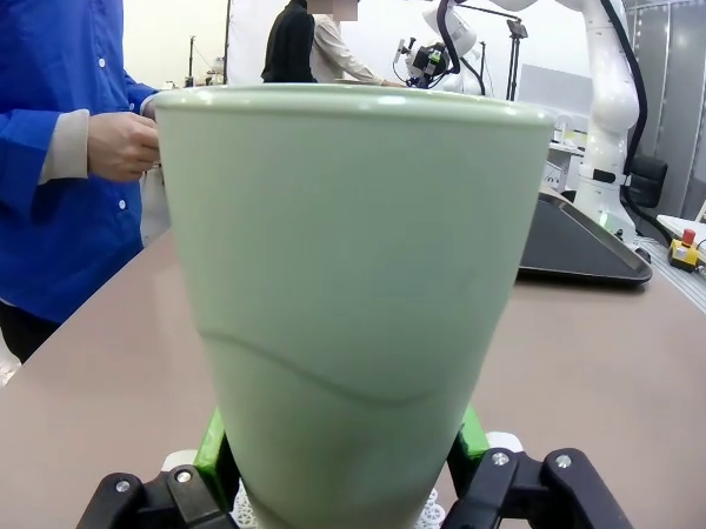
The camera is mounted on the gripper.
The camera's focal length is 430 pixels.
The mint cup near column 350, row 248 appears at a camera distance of 60 mm.
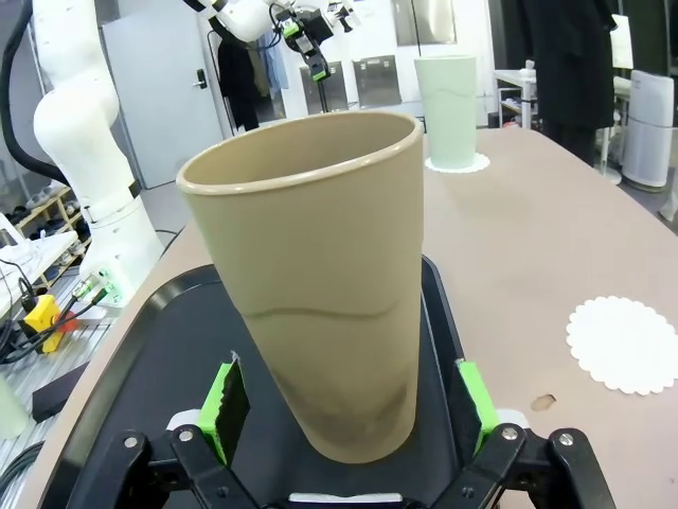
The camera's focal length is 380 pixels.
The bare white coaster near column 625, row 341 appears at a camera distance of 214 mm.
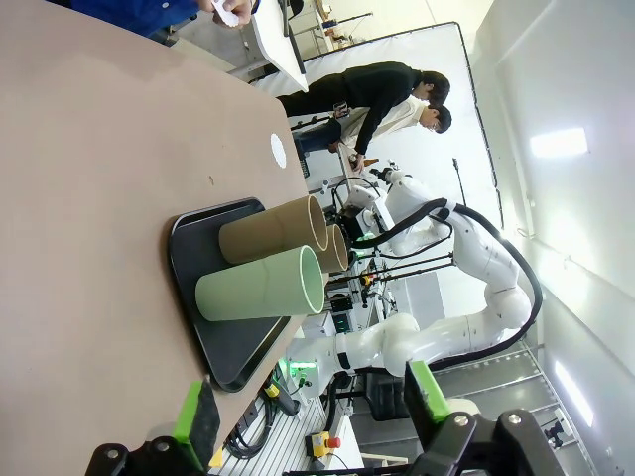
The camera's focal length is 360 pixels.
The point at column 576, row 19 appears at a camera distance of 1920 mm.
